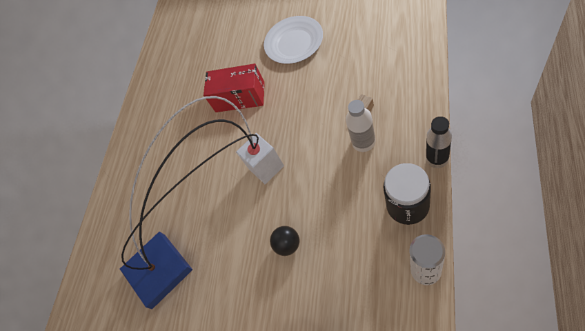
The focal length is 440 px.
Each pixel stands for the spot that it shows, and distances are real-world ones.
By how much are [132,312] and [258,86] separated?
555mm

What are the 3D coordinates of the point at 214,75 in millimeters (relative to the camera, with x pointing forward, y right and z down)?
(1035, -183, -211)

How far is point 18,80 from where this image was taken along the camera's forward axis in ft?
7.809

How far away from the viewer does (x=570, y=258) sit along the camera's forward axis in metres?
1.174

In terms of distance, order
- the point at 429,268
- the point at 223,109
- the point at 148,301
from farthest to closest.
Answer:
the point at 223,109
the point at 148,301
the point at 429,268

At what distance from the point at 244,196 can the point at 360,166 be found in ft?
0.840

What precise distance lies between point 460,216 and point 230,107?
0.884m

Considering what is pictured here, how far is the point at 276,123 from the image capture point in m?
1.021

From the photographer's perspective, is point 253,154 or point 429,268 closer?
point 429,268

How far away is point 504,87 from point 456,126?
9.40 inches

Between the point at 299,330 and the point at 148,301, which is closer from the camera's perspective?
the point at 299,330

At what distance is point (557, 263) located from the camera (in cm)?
128.5

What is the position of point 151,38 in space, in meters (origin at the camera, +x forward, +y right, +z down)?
(1.259, -0.401, -0.362)

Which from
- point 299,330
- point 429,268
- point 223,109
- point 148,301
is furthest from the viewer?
point 223,109

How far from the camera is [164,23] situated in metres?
1.273

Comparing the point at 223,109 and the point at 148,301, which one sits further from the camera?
the point at 223,109

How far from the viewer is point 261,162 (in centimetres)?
89.3

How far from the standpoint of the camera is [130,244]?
974 millimetres

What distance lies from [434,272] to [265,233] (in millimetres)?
348

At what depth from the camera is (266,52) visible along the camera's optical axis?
1102 millimetres

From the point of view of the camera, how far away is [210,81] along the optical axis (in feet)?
3.377

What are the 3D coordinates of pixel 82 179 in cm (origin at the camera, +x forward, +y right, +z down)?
(196.0, -93.0, 6.3)

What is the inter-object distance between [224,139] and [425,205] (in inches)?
19.23
